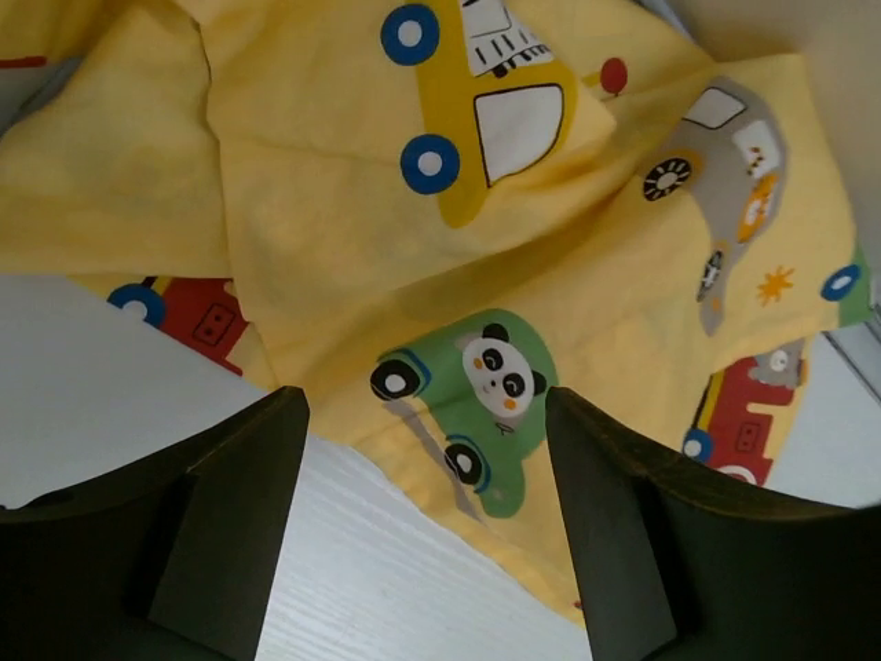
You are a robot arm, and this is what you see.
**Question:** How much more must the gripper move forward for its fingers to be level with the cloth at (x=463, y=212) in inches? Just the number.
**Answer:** 2.2

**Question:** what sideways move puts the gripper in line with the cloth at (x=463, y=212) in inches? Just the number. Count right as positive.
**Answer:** +0.5

